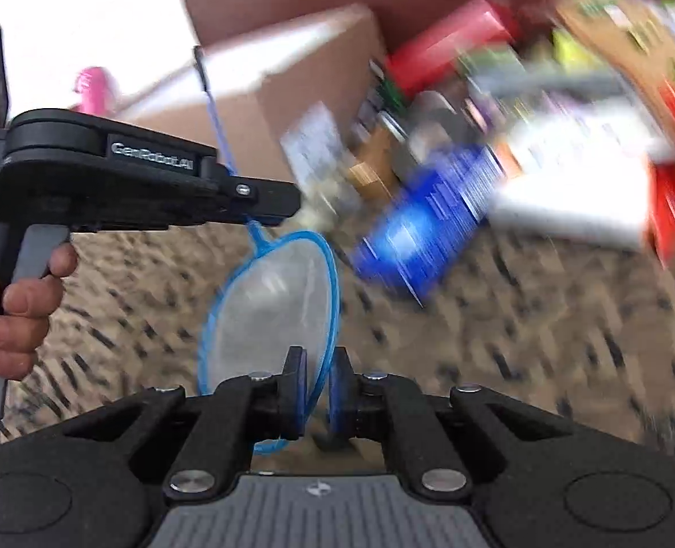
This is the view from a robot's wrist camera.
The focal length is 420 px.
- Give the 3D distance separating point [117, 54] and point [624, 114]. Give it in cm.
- 87.6 centimetres
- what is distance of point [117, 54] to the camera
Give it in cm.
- 71.0 centimetres
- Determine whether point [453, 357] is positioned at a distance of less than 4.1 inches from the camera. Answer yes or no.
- no
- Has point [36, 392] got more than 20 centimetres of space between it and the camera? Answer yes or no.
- yes
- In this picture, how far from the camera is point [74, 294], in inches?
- 14.9 inches
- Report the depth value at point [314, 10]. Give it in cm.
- 49.4 centimetres
